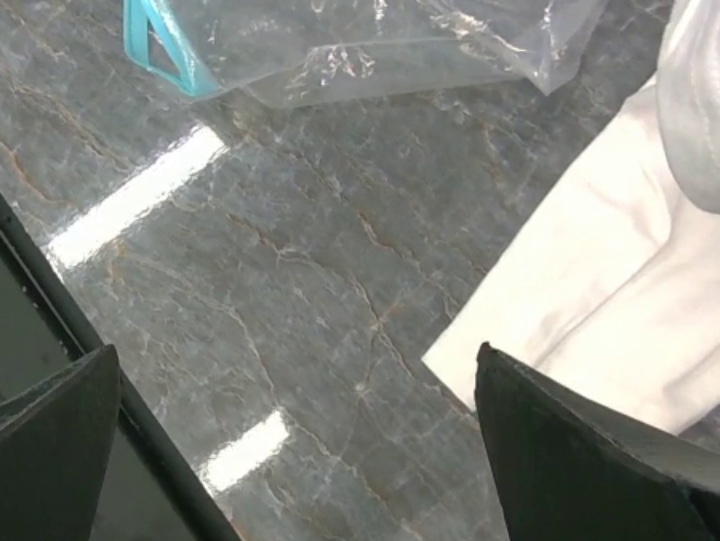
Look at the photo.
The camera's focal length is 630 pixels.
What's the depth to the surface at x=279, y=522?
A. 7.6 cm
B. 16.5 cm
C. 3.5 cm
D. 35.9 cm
D.
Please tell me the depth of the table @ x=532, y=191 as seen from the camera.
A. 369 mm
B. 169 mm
A.
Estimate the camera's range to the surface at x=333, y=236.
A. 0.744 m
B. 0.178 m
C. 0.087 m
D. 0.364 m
D.
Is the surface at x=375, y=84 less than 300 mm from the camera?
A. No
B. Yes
A.
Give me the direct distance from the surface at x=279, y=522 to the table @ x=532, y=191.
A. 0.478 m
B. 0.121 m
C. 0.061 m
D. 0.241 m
D.
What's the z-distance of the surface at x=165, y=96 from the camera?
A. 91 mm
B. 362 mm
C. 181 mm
B.
